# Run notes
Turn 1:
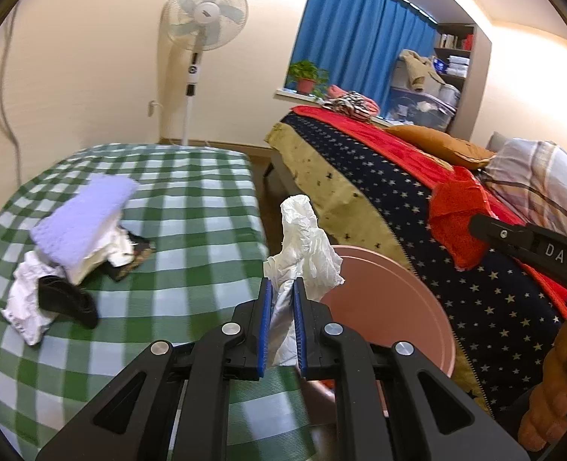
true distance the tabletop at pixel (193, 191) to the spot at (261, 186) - 95.8 cm
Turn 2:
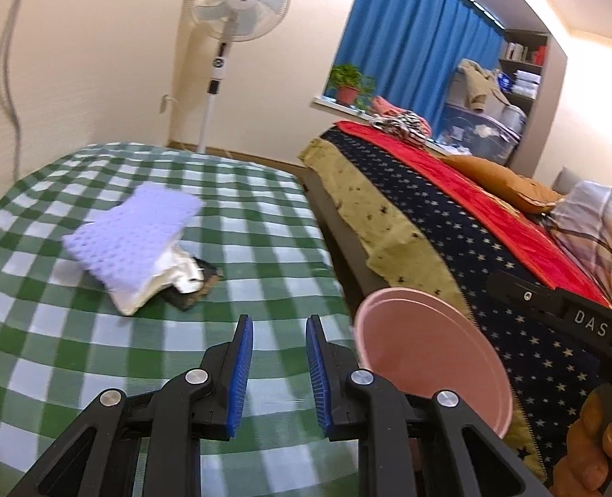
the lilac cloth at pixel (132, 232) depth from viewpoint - 22.1 cm
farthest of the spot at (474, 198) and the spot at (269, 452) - the spot at (474, 198)
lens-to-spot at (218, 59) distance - 104.7 cm
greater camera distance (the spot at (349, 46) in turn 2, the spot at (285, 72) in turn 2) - the spot at (349, 46) in turn 2
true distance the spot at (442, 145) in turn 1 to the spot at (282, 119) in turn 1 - 76.9 cm
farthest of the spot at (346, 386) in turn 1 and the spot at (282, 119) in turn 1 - the spot at (282, 119) in turn 1
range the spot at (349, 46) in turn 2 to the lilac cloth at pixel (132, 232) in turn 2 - 230.6 cm
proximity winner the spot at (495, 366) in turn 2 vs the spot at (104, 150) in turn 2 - the spot at (495, 366) in turn 2
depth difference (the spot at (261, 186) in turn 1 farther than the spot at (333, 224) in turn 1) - 74.3 cm
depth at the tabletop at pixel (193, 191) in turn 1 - 34.9 cm
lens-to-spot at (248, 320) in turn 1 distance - 8.3 cm
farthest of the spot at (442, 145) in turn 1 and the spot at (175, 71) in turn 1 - the spot at (175, 71) in turn 1
